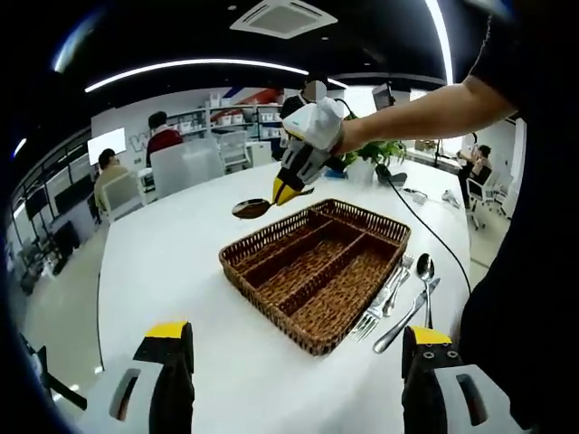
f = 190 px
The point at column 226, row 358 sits 20.8 centimetres from the camera.
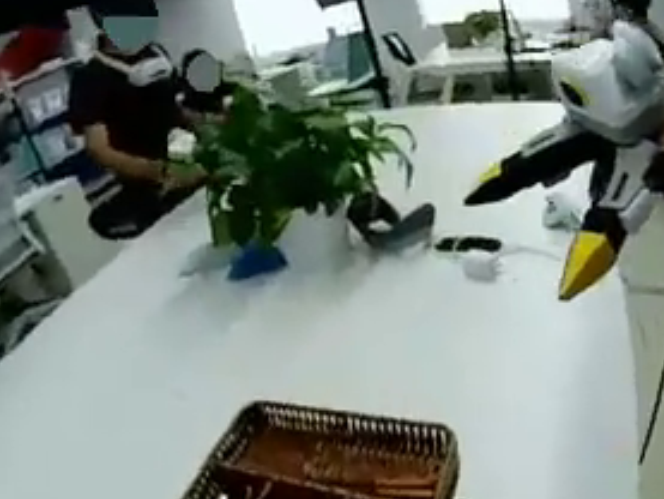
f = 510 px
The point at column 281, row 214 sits 84.1 centimetres from the camera.
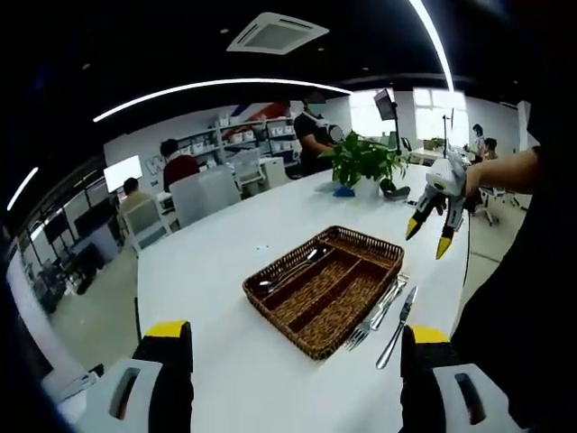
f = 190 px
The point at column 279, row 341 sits 33.3 centimetres from the camera.
